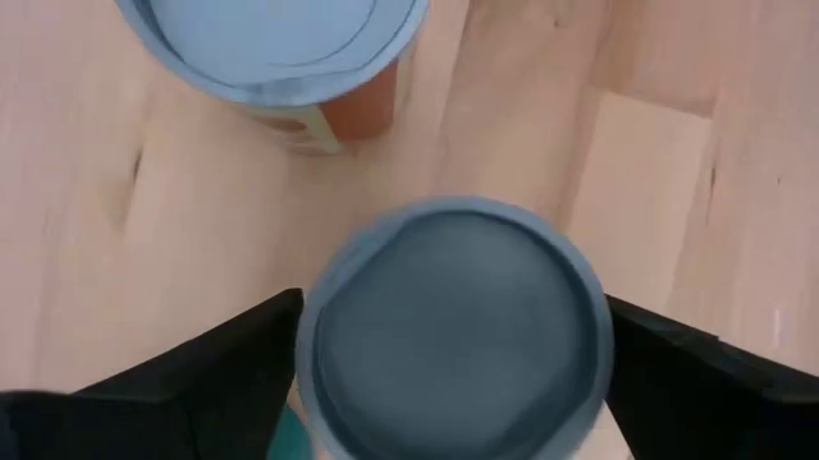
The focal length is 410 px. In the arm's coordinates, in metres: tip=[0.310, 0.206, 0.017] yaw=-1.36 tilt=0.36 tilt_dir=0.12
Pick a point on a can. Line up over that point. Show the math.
Can: pixel (460, 325)
Spot straight below the gripper: (445, 303)
Error right in the picture ≈ -0.001 m
Error up in the picture ≈ -0.001 m
Picture right, in the arm's axes = (cos(yaw), sin(yaw)) = (cos(-1.36), sin(-1.36)) = (0.209, -0.978)
Picture up, in the arm's axes = (-sin(yaw), cos(yaw)) = (0.978, 0.209)
Move = error right · picture right + error up · picture up = -0.001 · (0.209, -0.978) + (-0.001) · (0.978, 0.209) = (-0.001, 0.001) m
New position = tip + move = (0.310, 0.206) + (-0.001, 0.001) = (0.309, 0.207) m
Length of the move = √((-0.001)² + 0.001²) = 0.001 m
Lined up before moving (within 0.02 m)? 0.001 < 0.02, so yes
